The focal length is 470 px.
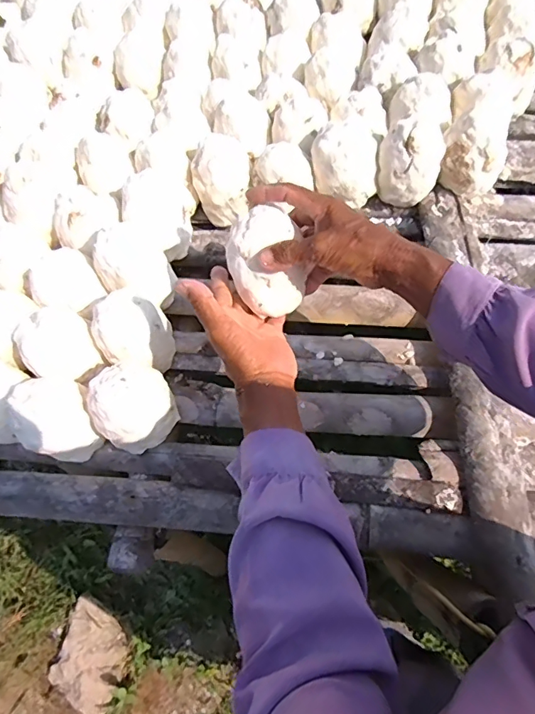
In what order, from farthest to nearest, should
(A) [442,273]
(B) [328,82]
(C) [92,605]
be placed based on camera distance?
(C) [92,605], (B) [328,82], (A) [442,273]

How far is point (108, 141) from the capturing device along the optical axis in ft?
2.075

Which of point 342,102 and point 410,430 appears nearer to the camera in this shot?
point 410,430

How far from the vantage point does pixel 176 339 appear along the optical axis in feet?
1.925

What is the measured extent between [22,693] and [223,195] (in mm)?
1131

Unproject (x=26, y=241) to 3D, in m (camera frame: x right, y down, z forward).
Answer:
(-0.291, -0.139, 0.566)

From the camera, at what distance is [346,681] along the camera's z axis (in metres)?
0.284

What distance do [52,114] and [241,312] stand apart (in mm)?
457

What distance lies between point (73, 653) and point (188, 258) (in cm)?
94.8

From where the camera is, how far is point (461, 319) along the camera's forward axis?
379 mm

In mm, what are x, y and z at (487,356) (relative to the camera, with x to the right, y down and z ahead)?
(175, 0, 374)

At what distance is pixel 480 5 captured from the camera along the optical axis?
66.5 cm

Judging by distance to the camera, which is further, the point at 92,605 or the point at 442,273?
the point at 92,605

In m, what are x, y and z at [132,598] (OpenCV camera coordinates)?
(-0.310, 0.554, 1.079)

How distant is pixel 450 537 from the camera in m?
0.458

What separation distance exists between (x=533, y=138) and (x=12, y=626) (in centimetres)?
138.6

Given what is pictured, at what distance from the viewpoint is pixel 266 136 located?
2.127 feet

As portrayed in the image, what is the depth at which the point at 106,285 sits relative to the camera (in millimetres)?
550

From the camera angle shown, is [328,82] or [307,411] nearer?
[307,411]

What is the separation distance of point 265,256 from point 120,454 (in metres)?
0.278

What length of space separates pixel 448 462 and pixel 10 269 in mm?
539

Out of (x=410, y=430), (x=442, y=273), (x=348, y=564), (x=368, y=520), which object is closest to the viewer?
(x=348, y=564)

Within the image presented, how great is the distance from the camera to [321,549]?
34.8cm
